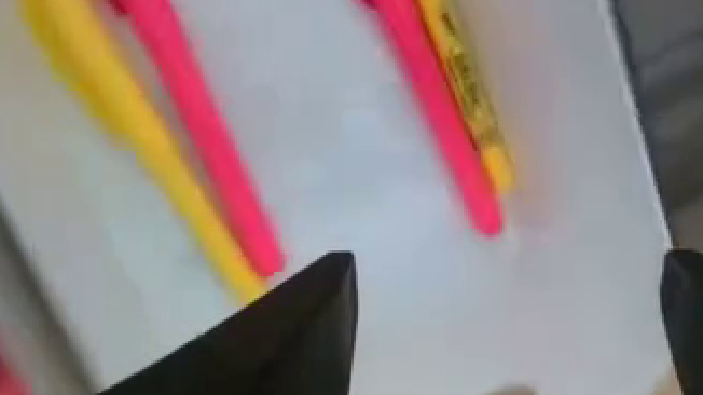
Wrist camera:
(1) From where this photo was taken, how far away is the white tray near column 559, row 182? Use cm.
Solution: 19.6 cm.
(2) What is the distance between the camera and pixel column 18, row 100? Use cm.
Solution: It's roughly 18.8 cm from the lens.
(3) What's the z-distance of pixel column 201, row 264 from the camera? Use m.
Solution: Roughly 0.211 m.
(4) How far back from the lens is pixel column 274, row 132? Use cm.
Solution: That's 21.0 cm.
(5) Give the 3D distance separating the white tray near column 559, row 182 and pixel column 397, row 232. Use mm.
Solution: Best guess: 56 mm.
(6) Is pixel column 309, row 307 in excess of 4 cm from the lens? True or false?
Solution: true
